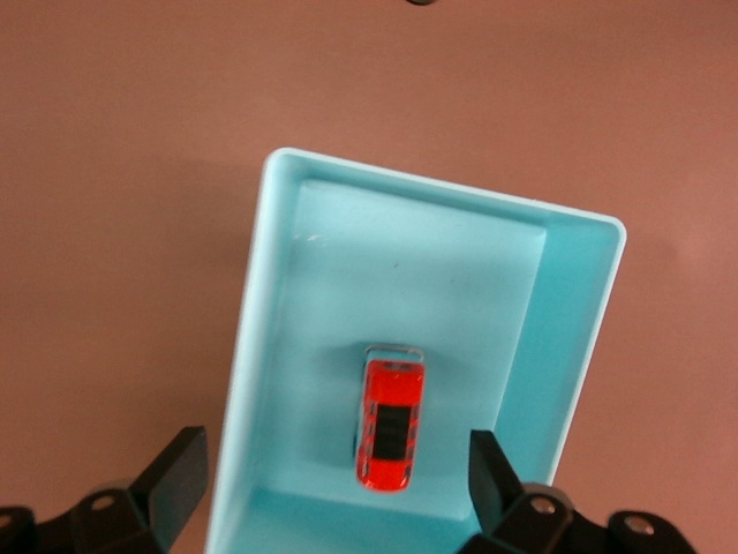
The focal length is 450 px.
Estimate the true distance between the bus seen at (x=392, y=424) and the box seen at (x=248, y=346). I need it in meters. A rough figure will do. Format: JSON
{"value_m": 0.13}
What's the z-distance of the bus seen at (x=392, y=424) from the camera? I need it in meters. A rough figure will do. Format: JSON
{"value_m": 0.36}
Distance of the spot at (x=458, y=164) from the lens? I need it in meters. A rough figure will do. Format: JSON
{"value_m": 0.38}
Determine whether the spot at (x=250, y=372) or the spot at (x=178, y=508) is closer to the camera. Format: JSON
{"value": "spot at (x=178, y=508)"}
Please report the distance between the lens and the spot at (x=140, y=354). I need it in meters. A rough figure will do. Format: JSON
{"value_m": 0.40}
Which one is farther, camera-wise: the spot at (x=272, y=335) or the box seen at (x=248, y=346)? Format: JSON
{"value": "spot at (x=272, y=335)"}
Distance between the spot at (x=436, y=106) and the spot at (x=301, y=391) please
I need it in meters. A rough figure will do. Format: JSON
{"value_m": 0.28}
